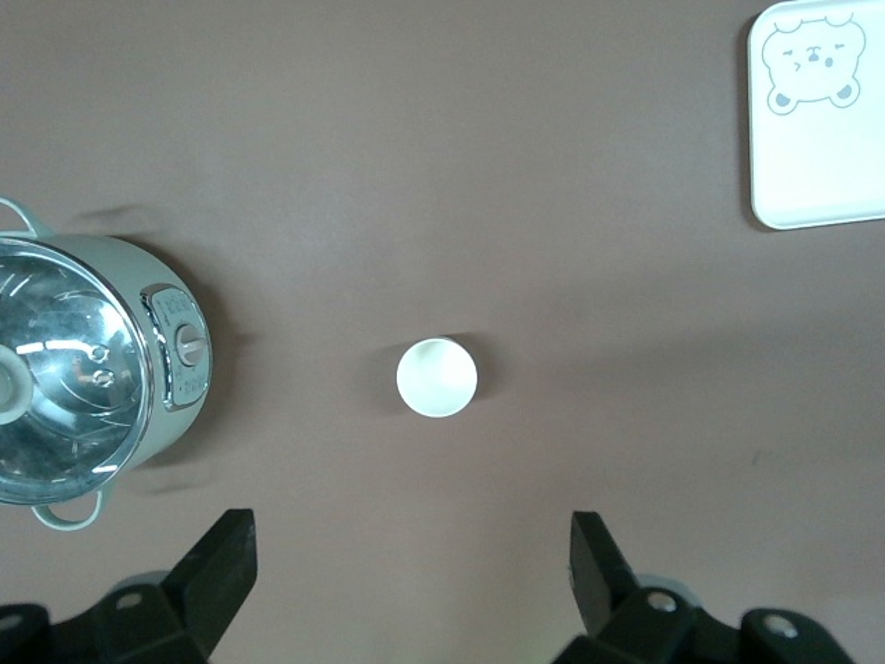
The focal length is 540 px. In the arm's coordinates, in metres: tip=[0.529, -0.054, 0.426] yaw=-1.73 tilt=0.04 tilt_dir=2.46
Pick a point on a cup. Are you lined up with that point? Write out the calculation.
Cup: at (434, 372)
Going straight down, the gripper lands at: (443, 357)
Gap right in the picture: about -0.009 m
Gap up in the picture: about -0.016 m
Picture right, in the arm's axes = (cos(yaw), sin(yaw)) = (cos(-1.73), sin(-1.73)) = (-0.159, -0.987)
Picture up, in the arm's axes = (-sin(yaw), cos(yaw)) = (0.987, -0.159)
Move = gap right * picture right + gap up * picture up = -0.009 * (-0.159, -0.987) + (-0.016) * (0.987, -0.159) = (-0.014, 0.011) m
Goal = tip + move = (0.529, -0.054) + (-0.014, 0.011) = (0.515, -0.043) m
Length of the move = sqrt((-0.014)^2 + 0.011^2) = 0.018 m
Lined up (within 0.02 m)? 0.018 < 0.02, so yes
